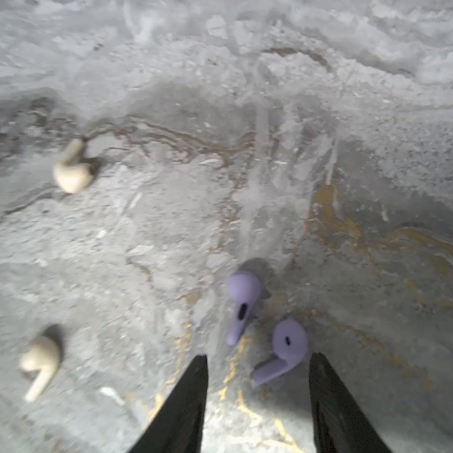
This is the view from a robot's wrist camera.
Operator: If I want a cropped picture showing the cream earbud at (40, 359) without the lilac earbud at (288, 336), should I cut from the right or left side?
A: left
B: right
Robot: B: right
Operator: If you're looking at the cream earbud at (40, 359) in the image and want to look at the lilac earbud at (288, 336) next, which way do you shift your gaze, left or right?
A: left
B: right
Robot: B: right
